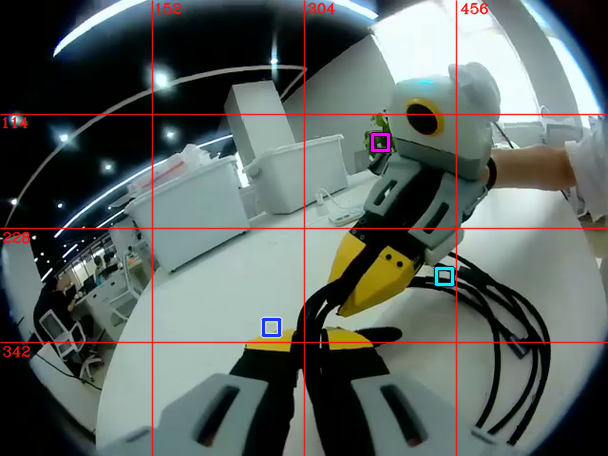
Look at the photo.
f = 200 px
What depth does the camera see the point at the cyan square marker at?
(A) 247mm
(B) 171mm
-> B
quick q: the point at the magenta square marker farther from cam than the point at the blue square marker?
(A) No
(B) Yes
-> B
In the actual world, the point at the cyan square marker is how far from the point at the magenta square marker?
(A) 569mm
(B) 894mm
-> B
